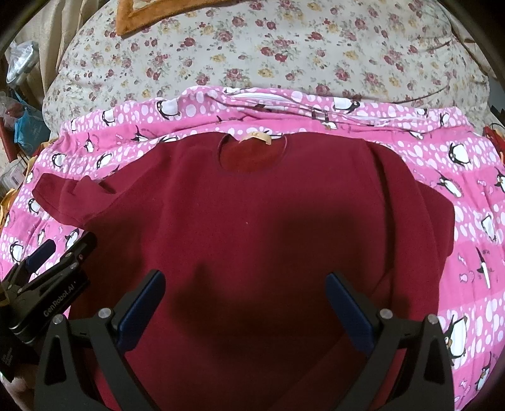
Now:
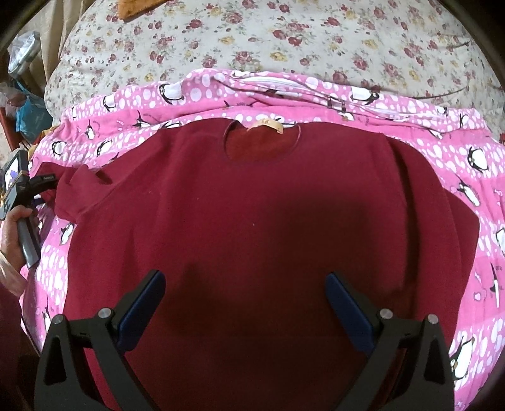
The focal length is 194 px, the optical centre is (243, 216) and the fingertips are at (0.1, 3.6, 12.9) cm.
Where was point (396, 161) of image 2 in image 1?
[375, 163]
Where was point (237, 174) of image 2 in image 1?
[231, 182]
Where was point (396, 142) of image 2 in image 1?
[375, 146]
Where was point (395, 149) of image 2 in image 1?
[374, 152]
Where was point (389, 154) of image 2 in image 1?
[368, 157]
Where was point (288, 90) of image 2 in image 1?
[275, 104]
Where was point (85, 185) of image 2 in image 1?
[89, 194]
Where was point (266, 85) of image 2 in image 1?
[255, 101]
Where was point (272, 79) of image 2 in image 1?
[260, 95]
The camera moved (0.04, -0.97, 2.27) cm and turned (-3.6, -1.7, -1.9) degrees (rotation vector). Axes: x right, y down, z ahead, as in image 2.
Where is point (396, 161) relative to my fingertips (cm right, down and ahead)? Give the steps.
Match in image 1: (375, 163)
Lens distortion: too large to triangulate
Estimated depth ≈ 15.4 cm
Right of the camera ≈ 16.5 cm
Down from the camera ≈ -5.9 cm
From the fingertips = (right, down, depth) - fingertips = (16.5, -5.9, 15.4) - (0.1, 3.6, 12.9) = (16.4, -9.5, 2.5) cm
If I closed now, would that point be between the fingertips? no
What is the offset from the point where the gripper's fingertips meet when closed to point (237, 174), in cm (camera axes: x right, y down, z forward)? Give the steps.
Match in image 1: (231, 182)
Lens distortion: small
Without the rotation = (231, 182) rotated by (3.6, 1.7, 1.9) degrees = (238, 169)
Shift in y = 169 - 174 = -5 px, too small to triangulate
Estimated depth ≈ 18.1 cm
Right of the camera = (x - centre x) · depth / focal length = (237 - 243) · 18.1 / 194 = -0.6 cm
Down from the camera = (y - centre y) · depth / focal length = (174 - 216) · 18.1 / 194 = -3.9 cm
From the fingertips = (right, down, depth) - fingertips = (-0.6, -3.9, 18.1) - (0.1, 3.6, 12.9) = (-0.7, -7.5, 5.2) cm
If I closed now, would that point be between the fingertips? no
